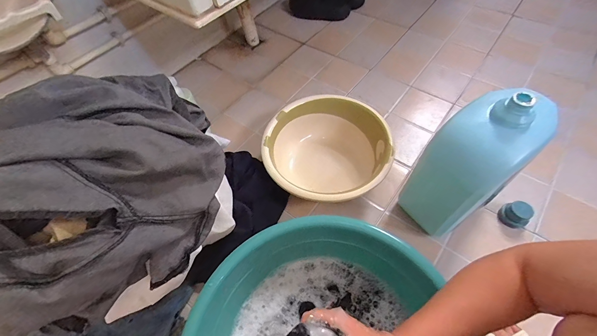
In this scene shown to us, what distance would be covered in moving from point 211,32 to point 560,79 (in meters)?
1.236

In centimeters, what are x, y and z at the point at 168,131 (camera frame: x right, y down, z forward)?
(-19.6, -5.5, 40.8)

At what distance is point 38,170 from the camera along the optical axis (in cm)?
32.5

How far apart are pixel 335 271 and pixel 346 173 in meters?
0.296

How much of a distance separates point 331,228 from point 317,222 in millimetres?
28

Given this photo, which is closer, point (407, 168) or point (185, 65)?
point (407, 168)

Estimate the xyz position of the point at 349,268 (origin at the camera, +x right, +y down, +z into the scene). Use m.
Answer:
(0.106, 0.207, 0.560)

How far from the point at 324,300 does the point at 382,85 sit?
75.9 cm

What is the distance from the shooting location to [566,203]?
0.688 metres

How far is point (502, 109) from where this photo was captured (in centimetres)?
42.7

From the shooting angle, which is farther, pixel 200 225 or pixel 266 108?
pixel 266 108

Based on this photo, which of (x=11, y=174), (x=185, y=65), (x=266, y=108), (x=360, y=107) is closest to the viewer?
(x=11, y=174)

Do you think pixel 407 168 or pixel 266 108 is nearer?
pixel 407 168

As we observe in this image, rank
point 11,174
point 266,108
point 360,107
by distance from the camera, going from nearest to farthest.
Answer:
point 11,174, point 360,107, point 266,108

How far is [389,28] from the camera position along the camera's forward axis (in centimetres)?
105.4

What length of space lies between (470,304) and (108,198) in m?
0.460

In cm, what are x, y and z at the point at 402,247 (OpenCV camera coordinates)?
(17.6, 13.5, 46.0)

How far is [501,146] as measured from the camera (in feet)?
1.392

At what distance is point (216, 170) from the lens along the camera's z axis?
0.435 metres

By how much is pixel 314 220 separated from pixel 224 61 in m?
0.818

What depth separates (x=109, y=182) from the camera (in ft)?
1.183

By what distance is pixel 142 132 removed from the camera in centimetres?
37.2

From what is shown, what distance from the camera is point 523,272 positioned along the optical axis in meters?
0.315
